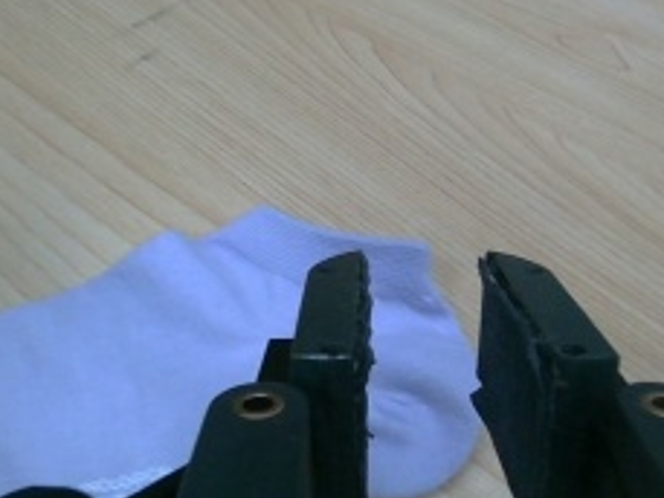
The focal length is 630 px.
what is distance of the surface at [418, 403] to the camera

16 centimeters

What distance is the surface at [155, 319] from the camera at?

17 centimeters

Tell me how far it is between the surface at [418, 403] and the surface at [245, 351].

5 centimeters

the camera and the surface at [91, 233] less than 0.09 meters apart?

nope

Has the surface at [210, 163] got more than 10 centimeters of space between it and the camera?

yep

